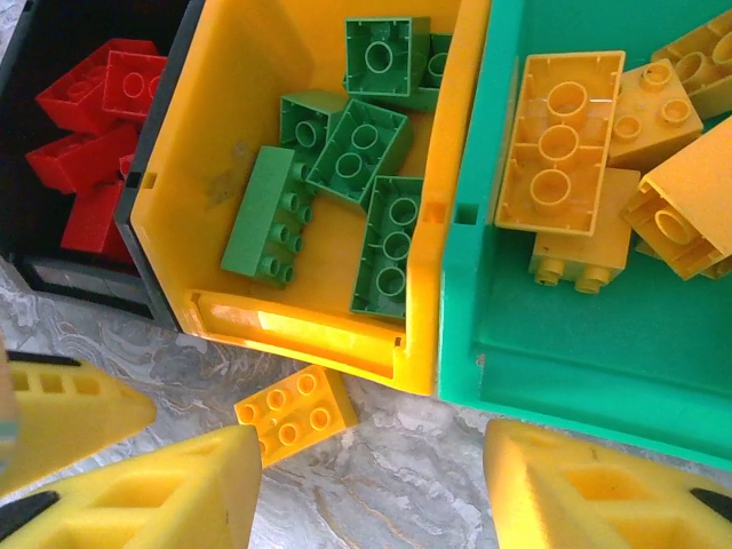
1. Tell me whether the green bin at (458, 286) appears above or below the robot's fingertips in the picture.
The green bin at (458, 286) appears above the robot's fingertips in the picture.
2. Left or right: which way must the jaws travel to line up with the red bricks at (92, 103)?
It's left for the red bricks at (92, 103).
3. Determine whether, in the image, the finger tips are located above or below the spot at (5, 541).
In the image, the finger tips are above the spot at (5, 541).
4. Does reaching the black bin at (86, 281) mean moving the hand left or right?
Should be left.
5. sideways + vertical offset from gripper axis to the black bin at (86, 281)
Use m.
It's 0.144 metres left and 0.028 metres down in the gripper's frame.
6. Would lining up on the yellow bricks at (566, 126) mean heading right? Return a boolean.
true
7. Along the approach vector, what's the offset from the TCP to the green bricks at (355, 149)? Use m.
Around 0.154 metres forward.
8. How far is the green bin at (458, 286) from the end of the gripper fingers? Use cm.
5.6 centimetres from the fingertips.
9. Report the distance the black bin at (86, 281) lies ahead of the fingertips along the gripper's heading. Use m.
0.135 metres or so.
